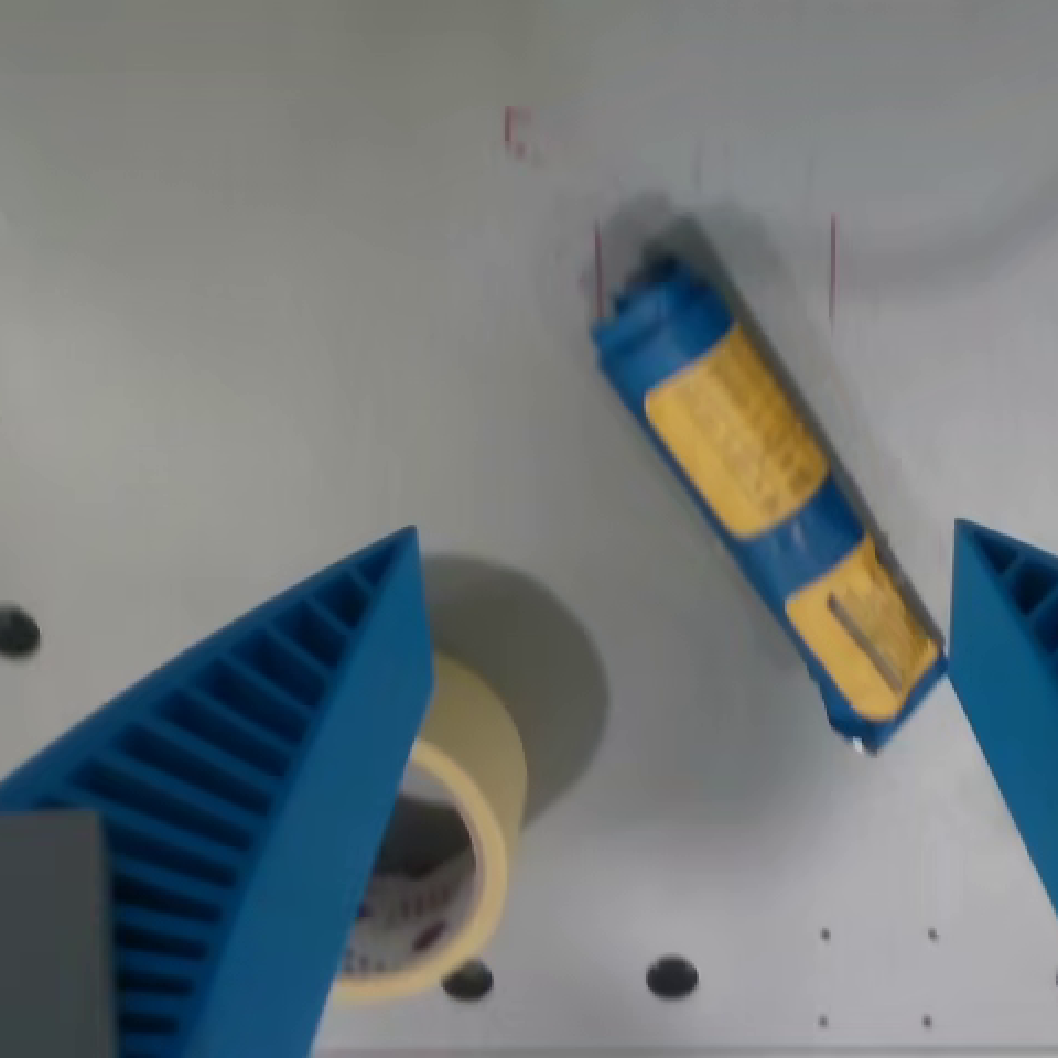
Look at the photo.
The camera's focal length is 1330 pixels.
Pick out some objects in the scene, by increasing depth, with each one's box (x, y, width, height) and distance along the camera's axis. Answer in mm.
blue and yellow cylinder: [593, 262, 353, 487], 344 mm
masking tape roll: [333, 655, 194, 348], 406 mm

